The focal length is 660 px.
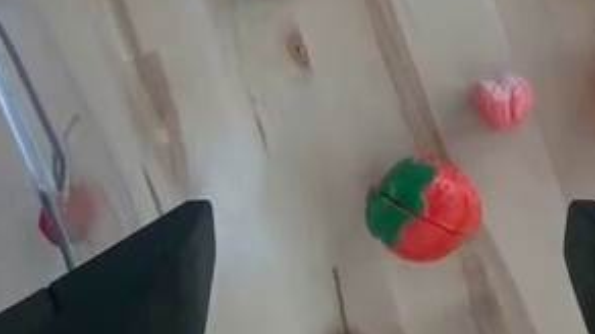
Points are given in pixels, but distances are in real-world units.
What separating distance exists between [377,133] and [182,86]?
92 mm

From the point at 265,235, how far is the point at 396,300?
66 mm

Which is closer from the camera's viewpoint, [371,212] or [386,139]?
[371,212]

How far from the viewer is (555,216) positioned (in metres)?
0.299

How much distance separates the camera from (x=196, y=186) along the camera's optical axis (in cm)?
30.7

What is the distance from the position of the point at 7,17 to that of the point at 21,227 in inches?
3.78

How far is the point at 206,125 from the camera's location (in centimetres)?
30.6

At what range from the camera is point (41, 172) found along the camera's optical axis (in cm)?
31.0

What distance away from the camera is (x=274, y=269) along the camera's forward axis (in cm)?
30.6

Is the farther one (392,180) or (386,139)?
(386,139)

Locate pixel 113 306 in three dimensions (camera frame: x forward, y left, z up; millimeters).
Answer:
(71, 19, -14)

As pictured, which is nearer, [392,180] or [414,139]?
[392,180]

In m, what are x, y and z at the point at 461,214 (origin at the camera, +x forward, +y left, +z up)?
(0.265, -0.066, -0.019)

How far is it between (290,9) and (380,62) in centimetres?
4.8

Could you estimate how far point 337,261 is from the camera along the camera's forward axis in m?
0.304

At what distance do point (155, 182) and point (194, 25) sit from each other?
74 mm

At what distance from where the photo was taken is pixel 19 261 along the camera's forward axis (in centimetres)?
31.1

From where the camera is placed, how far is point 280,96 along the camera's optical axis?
30.4cm

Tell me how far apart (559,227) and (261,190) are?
0.449 ft

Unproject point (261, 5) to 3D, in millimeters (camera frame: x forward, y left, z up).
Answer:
(303, 16, 75)

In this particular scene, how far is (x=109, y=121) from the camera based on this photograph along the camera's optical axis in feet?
1.011
